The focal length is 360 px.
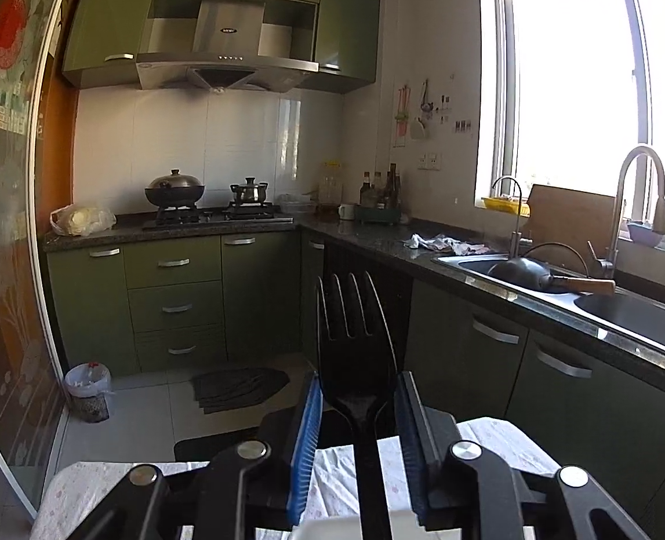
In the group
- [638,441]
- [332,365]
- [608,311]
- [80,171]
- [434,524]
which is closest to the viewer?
[434,524]

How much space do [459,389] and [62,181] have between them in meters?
2.10

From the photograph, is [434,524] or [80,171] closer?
[434,524]

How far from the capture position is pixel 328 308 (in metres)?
0.13

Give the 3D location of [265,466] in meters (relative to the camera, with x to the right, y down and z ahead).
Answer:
(-0.016, 0.045, 0.072)

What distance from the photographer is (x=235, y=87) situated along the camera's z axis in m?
1.90

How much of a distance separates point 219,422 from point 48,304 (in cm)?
99.2

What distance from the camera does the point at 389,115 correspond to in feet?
6.31

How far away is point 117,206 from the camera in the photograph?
180.6cm

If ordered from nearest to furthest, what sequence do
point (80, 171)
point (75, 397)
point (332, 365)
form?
point (332, 365) < point (75, 397) < point (80, 171)

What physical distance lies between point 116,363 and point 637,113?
2463 millimetres

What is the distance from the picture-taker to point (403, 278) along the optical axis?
103.2cm

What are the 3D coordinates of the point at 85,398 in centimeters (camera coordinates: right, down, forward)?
(-111.7, 54.1, 123.8)

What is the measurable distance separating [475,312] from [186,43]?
84.60 inches

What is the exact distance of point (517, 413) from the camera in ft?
2.16

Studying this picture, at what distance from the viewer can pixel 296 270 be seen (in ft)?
5.97

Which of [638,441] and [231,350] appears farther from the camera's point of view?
[231,350]

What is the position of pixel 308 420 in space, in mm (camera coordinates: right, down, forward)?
(-7, 42, 94)

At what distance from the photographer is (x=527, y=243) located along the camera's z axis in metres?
1.10

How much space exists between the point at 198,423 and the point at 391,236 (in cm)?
116.0

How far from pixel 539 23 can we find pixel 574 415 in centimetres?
155.9

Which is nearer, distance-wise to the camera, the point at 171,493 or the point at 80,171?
the point at 171,493

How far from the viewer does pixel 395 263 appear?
3.450 ft
